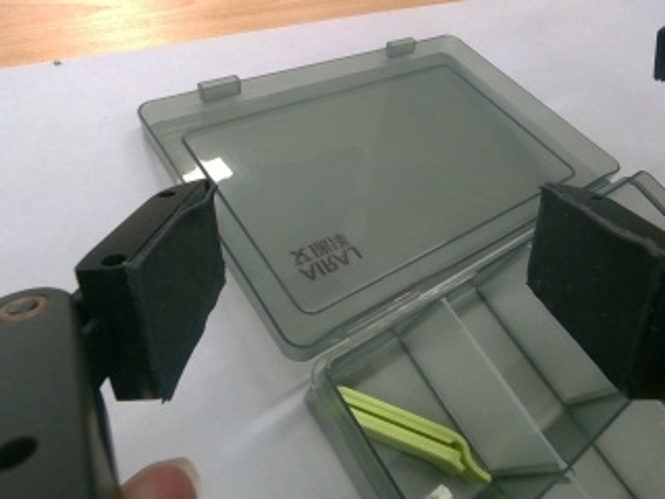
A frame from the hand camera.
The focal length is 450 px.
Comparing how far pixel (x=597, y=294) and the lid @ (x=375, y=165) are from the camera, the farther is the lid @ (x=375, y=165).
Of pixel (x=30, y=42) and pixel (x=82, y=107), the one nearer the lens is pixel (x=82, y=107).
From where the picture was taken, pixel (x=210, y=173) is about 7.9 in away.
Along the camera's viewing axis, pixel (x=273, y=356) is 6.7 in out.
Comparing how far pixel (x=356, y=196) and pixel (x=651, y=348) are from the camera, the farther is pixel (x=356, y=196).
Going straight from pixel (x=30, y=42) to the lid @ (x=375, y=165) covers 7.6 in.
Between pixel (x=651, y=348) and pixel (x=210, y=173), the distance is 7.0 in.
